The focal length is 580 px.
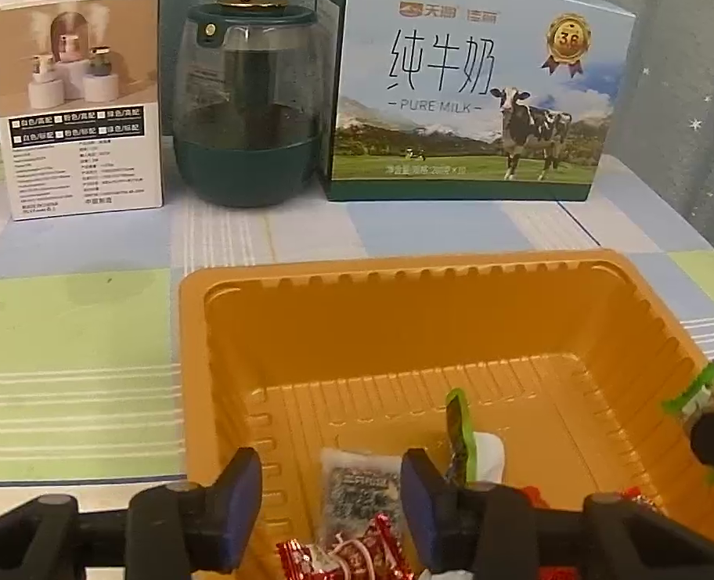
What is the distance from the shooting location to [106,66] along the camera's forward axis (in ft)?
1.279

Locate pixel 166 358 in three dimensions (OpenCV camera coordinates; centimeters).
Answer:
(-11.4, 4.0, 33.6)

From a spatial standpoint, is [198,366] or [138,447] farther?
[138,447]

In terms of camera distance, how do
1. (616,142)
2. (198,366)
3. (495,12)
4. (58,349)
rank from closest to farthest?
1. (198,366)
2. (58,349)
3. (495,12)
4. (616,142)

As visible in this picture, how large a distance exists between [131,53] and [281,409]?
0.940 feet

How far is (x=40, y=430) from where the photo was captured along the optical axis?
27.8cm

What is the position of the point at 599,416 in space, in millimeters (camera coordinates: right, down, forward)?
(151, 77, 334)

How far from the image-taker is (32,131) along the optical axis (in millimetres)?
397

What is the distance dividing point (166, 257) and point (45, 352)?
0.123 metres

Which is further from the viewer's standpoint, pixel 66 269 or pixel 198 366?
pixel 66 269

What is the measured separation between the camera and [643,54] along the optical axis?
28.18 inches

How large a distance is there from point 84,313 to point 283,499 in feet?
0.622

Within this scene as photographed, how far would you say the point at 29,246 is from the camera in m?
0.407

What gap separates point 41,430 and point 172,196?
0.262m

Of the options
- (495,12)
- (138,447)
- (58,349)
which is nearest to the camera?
(138,447)

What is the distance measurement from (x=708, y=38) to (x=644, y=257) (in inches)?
18.21

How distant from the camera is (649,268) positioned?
0.485 metres

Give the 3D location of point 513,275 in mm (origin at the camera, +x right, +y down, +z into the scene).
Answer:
(91, -9, 332)

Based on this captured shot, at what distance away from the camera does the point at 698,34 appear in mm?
688

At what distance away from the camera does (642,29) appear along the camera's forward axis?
688 millimetres

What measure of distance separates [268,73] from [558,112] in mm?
269

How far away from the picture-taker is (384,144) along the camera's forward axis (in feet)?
1.604

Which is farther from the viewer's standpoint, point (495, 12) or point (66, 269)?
point (495, 12)
